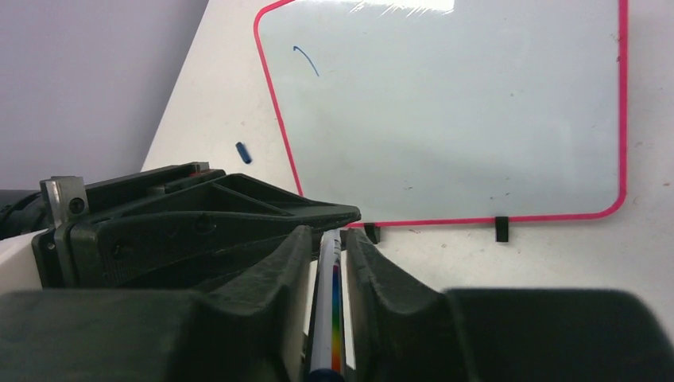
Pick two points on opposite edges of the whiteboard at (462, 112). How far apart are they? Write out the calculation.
Physical size ≈ 35.2 cm
Edge pixels: (276, 112), (625, 112)
Size in the image = 625 - 276 = 349 px
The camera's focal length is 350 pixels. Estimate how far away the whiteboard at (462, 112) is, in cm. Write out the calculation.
Distance = focal length * physical size / size in the image = 350 * 35.2 / 349 = 35.3 cm
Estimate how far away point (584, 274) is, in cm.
34.9
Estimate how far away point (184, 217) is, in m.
0.140
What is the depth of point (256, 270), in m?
0.093
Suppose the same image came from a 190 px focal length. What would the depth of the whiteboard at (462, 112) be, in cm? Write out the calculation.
Distance = focal length * physical size / size in the image = 190 * 35.2 / 349 = 19.2 cm
